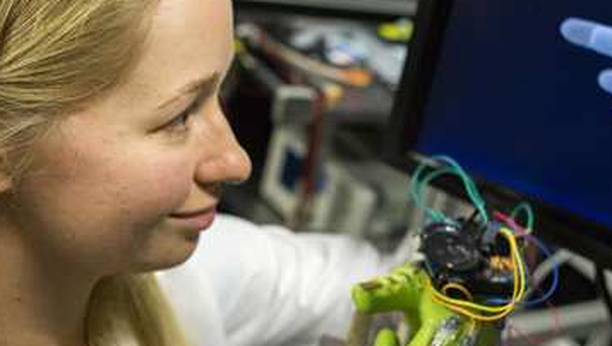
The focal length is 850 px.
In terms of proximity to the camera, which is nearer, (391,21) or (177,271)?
(177,271)

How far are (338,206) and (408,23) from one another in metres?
0.39

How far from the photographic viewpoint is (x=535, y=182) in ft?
2.53

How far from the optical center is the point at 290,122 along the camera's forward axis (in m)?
1.34

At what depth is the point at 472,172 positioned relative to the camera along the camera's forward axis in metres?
0.80

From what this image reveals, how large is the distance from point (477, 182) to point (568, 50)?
152 mm

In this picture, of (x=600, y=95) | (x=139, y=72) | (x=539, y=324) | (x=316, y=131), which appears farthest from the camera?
(x=316, y=131)

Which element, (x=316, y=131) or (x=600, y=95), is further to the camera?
(x=316, y=131)

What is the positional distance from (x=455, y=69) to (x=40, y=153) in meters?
0.38

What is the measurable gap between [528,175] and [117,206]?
15.0 inches

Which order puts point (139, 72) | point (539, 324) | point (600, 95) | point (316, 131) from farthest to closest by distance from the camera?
point (316, 131) → point (539, 324) → point (600, 95) → point (139, 72)

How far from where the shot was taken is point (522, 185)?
78cm

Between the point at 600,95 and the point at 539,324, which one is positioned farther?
the point at 539,324

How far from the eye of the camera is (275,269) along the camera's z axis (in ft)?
3.03

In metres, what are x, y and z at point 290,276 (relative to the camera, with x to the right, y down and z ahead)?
(-0.02, 0.11, 0.93)

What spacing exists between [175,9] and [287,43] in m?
0.86

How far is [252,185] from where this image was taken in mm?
1479

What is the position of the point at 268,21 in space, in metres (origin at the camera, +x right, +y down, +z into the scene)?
(-0.06, -0.26, 1.48)

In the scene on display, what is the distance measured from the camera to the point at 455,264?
64 centimetres

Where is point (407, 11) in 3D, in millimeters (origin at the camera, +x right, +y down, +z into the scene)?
(147, -236, 1219)

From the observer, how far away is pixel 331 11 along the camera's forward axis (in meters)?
1.19

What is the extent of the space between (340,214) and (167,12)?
0.80 metres

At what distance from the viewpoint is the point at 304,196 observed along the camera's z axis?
137cm
